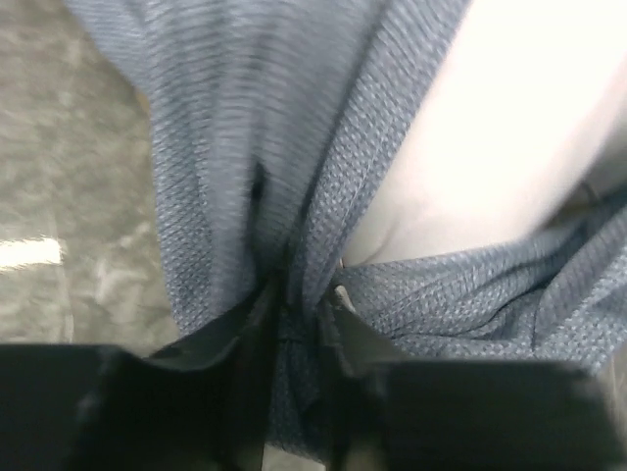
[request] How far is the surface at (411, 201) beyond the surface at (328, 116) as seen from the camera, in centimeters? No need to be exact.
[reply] Depth difference is 3 cm.
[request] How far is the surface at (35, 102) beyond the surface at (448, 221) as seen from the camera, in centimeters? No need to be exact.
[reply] Depth difference is 3 cm.
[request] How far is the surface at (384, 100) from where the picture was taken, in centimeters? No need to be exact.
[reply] The surface at (384, 100) sits about 12 cm away.
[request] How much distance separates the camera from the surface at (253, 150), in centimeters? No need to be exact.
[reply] Its depth is about 12 cm.
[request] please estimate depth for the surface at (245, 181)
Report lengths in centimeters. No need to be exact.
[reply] Around 13 cm.
